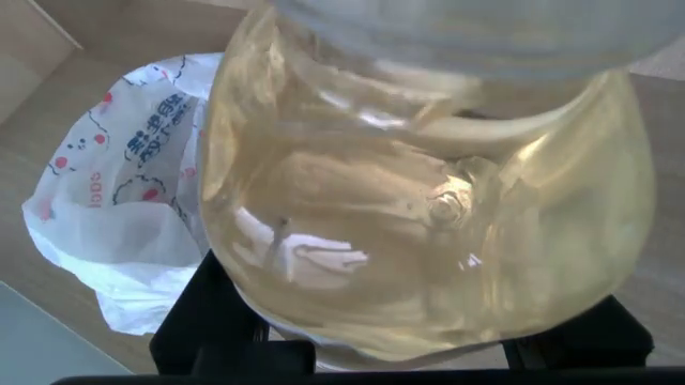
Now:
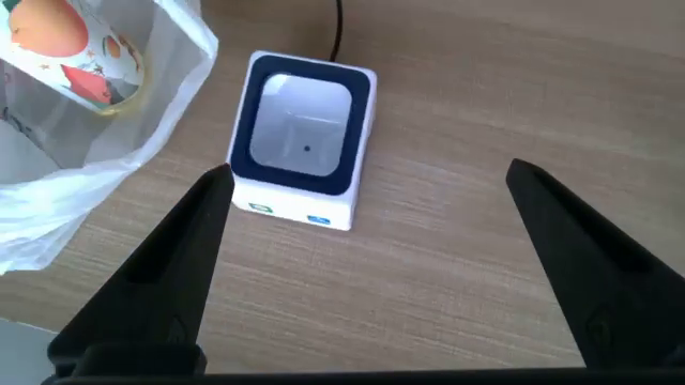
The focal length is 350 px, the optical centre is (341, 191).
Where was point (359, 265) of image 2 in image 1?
out of view
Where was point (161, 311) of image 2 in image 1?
on the gripper
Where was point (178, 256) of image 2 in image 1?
on the gripper
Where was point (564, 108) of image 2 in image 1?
out of view
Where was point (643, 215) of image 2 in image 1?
out of view
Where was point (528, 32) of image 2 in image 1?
[659, 182]
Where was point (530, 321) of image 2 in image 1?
out of view
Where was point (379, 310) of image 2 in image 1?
out of view
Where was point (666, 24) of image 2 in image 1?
out of view
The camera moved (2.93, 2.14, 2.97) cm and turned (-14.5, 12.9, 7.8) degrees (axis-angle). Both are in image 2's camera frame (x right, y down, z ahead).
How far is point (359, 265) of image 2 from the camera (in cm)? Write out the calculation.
Same point in image 1: out of view, so can't triangulate
Depth by eye ~ 27.8 cm
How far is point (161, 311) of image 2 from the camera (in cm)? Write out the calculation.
Same point in image 1: it moves with the camera, so can't triangulate
Depth by eye ~ 7.1 cm
